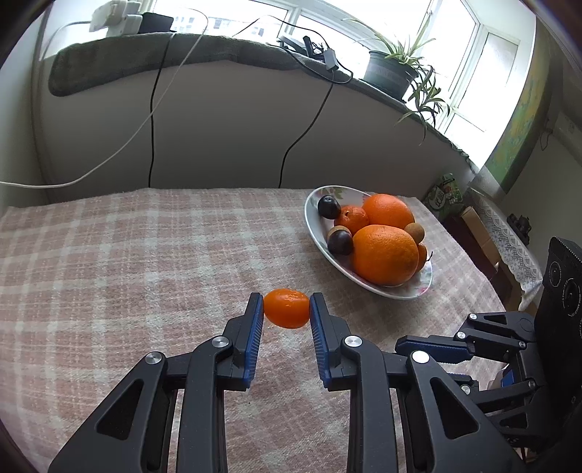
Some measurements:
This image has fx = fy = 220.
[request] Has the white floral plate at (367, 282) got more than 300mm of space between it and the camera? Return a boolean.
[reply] false
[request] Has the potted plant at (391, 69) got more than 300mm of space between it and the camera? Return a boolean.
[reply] true
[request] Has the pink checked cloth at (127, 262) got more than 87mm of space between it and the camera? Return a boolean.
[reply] true
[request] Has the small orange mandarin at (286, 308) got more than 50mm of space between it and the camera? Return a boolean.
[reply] true
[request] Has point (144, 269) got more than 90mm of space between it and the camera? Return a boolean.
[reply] true
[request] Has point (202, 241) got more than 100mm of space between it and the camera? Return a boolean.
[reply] true
